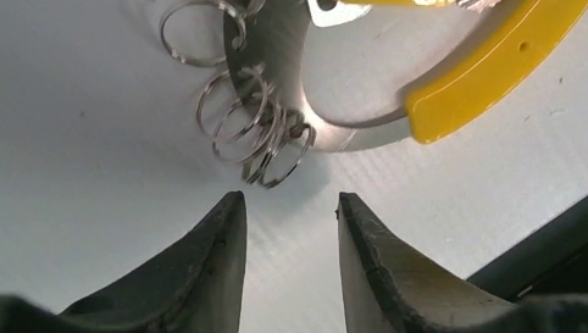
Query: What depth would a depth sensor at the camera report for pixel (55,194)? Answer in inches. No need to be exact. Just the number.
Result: 6
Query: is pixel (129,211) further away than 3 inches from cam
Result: yes
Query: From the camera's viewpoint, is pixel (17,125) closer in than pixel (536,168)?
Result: yes
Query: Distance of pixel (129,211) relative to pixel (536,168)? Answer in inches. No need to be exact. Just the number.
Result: 5
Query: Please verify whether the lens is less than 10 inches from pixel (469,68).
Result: yes
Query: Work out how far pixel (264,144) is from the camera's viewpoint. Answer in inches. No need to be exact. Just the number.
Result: 6
